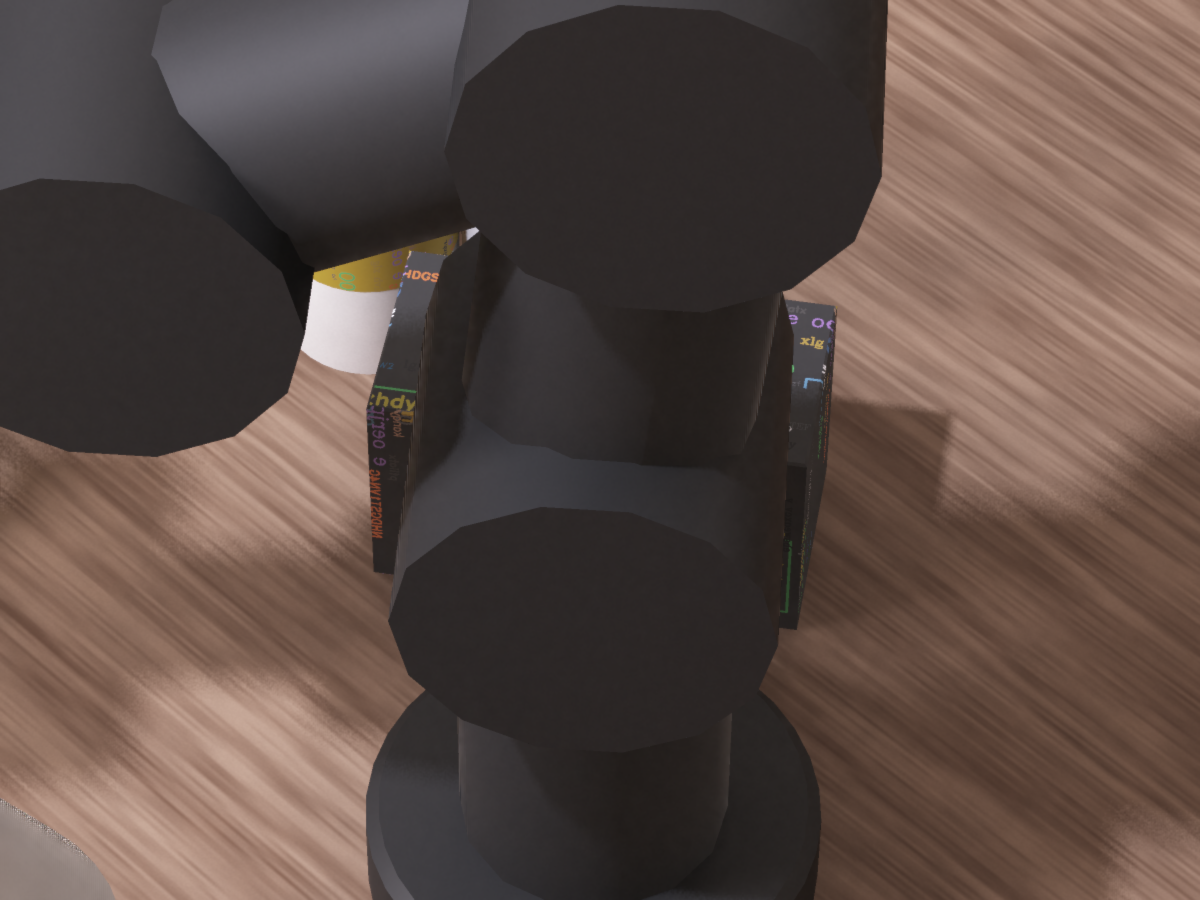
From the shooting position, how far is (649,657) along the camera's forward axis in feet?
4.12

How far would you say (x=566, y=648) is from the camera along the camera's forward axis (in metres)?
1.26

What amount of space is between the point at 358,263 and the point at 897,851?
10.44 inches

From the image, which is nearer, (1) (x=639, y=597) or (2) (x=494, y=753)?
(1) (x=639, y=597)

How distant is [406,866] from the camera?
1.38 meters

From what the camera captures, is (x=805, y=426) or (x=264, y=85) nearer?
(x=264, y=85)

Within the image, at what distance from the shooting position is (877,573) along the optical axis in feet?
4.94

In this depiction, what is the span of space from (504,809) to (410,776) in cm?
6.0

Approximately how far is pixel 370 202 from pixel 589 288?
0.06m

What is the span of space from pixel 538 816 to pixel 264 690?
0.15 metres

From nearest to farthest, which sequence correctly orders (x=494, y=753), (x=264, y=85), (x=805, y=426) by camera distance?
(x=264, y=85) → (x=494, y=753) → (x=805, y=426)

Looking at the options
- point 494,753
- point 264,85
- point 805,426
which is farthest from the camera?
point 805,426

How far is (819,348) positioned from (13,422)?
0.33 meters

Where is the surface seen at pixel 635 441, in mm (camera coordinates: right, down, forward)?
(9, -2, 1217)

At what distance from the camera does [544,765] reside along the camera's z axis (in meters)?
1.33

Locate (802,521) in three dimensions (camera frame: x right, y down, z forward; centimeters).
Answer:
(6.3, 2.2, 144.8)

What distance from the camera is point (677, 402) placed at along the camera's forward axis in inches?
47.62

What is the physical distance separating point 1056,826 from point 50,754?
313 mm

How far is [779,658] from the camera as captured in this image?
148.1cm

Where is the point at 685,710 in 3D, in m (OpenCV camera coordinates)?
(0.023, 0.071, 1.273)

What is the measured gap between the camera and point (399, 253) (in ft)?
4.98

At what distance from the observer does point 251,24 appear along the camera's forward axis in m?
1.17
